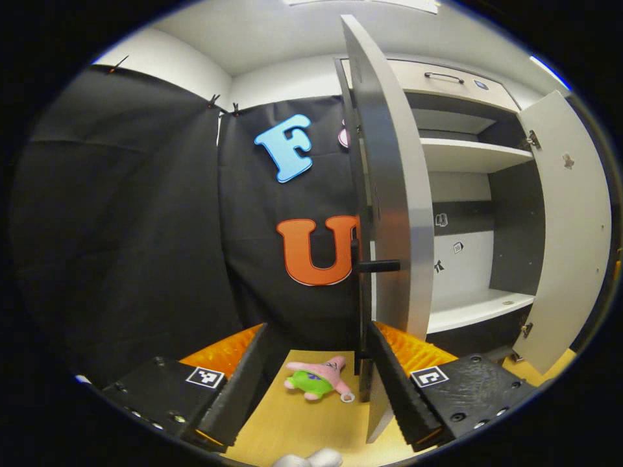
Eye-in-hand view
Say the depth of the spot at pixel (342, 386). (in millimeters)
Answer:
420
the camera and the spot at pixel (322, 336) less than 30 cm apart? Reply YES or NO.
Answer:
NO.
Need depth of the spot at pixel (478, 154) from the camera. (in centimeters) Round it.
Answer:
29
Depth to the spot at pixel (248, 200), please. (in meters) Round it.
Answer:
0.79
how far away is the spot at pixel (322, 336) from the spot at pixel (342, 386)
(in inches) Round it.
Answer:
13
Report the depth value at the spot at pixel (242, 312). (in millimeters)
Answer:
796
